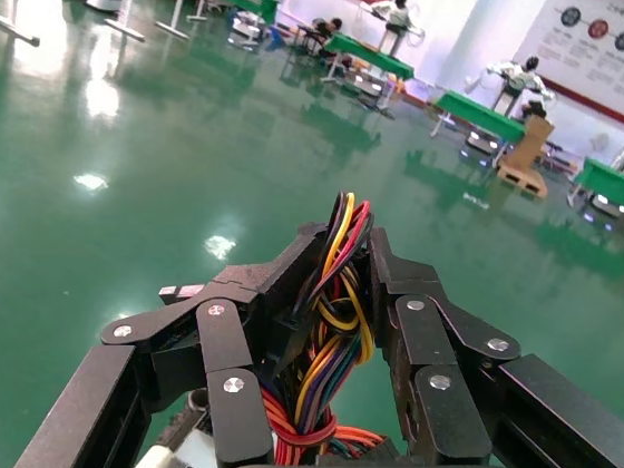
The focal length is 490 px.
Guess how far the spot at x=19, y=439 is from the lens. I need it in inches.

50.7 in

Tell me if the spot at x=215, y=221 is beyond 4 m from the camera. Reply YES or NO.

NO

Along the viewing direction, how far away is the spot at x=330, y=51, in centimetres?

776.3 cm

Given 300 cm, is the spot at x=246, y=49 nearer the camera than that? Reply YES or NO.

NO

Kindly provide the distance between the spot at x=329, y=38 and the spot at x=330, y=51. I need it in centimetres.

26.9 cm

